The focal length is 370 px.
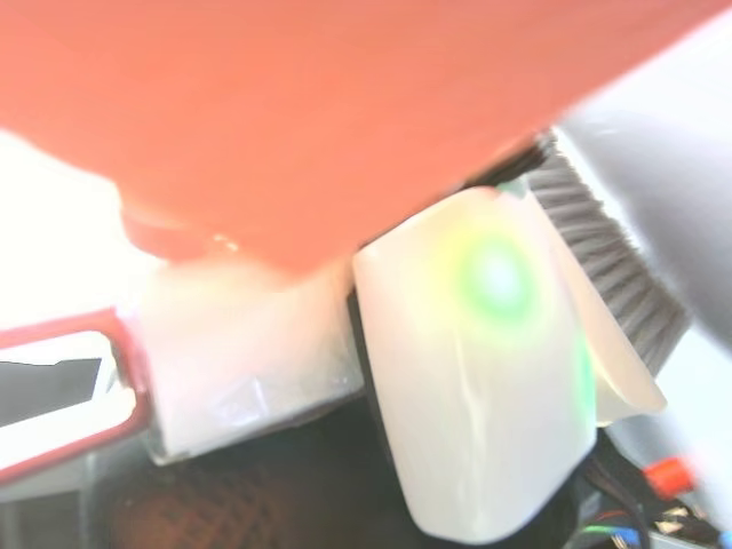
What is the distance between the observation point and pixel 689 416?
25.3 centimetres

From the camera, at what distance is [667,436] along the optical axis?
1.061ft

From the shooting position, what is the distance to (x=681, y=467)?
31.6 cm
